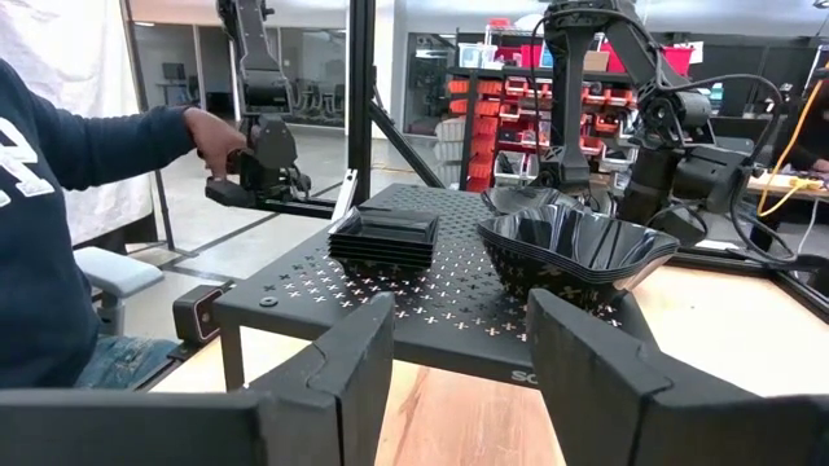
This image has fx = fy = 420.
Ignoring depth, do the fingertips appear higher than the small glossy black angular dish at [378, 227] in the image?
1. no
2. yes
1
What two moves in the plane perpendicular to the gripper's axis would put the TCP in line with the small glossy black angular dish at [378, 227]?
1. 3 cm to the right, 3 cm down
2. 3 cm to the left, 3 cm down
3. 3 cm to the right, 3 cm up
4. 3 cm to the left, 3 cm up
2
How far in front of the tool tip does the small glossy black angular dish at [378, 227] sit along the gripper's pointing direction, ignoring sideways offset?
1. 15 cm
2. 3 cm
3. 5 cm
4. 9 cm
1
